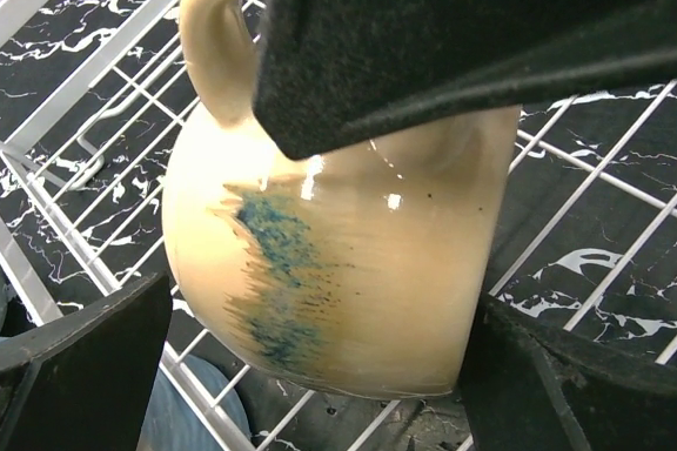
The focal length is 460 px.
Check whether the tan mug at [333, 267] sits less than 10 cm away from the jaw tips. yes
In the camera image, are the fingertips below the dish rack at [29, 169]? yes
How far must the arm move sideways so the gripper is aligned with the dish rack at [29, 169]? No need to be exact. 18 cm to the left
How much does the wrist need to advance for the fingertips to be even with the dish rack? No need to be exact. 13 cm
